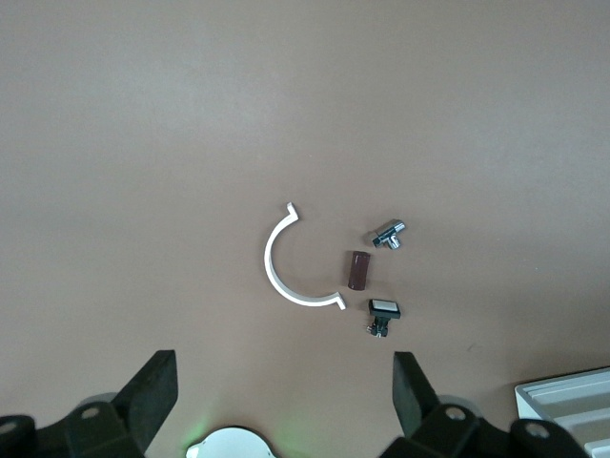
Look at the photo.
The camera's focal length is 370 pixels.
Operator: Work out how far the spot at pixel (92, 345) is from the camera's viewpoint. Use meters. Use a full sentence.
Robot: Measured from the camera, the spot at pixel (92, 345) is 0.678 metres away.
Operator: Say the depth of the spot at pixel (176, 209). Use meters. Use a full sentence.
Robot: The photo places the spot at pixel (176, 209) at a depth of 0.621 metres.
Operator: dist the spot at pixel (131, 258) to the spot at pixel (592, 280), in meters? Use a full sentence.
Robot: The distance of the spot at pixel (131, 258) from the spot at pixel (592, 280) is about 0.797 metres.
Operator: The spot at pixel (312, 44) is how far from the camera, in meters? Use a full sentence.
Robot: Relative to the camera, the spot at pixel (312, 44) sits at a depth of 0.563 metres.
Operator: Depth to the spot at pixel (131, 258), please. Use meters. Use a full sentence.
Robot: The distance from the camera to the spot at pixel (131, 258) is 0.641 metres.
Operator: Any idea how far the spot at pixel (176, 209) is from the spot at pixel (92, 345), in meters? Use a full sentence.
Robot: In the real scene, the spot at pixel (176, 209) and the spot at pixel (92, 345) are separated by 0.310 metres, point to point.
